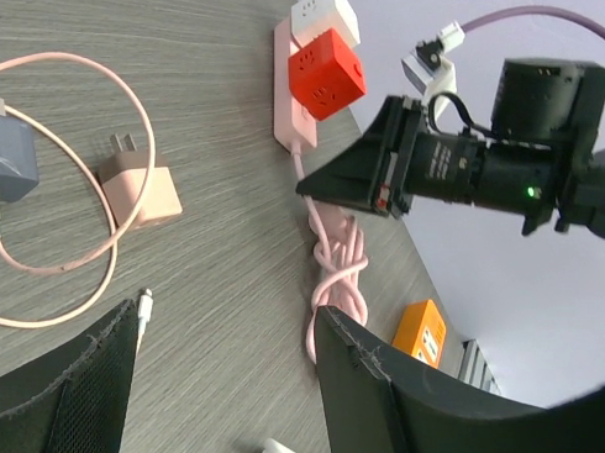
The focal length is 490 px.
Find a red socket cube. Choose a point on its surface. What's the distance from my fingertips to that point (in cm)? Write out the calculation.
Where the fingertips would meet: pixel (229, 312), depth ≈ 14.9 cm
Red socket cube: pixel (326, 70), depth ≈ 49.3 cm
Ahead = object depth − fingertip depth = 49.3 − 14.9 = 34.4 cm
Right of the fingertips ≈ 9.1 cm
Down from the fingertips ≈ -20.4 cm
Distance = √(ahead² + right² + down²) = √(34.4² + 9.1² + (-20.4)²) = 41.0 cm
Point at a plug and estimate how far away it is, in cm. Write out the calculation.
Location: (326, 10)
Opposite edges: (292, 14), (354, 14)
Size in pixels = 354 − 292 = 62 px
Physical size ≈ 7.3 cm
Depth = focal length × physical size ÷ size in pixels = 490 × 7.3 ÷ 62 = 57.7 cm
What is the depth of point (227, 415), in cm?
31.8
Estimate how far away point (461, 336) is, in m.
0.820
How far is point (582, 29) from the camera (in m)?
0.612
